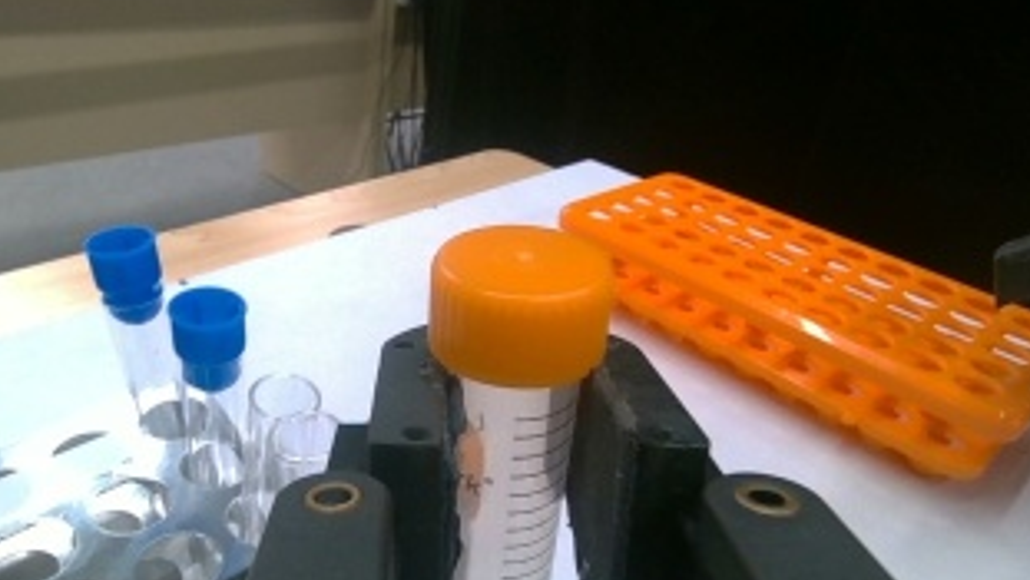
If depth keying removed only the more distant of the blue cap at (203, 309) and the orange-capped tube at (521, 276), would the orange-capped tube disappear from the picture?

no

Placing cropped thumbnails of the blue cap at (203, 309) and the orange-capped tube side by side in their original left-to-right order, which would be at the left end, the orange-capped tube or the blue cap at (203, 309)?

the blue cap

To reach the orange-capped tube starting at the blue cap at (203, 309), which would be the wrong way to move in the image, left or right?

left

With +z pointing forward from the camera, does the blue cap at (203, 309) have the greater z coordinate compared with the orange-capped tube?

yes

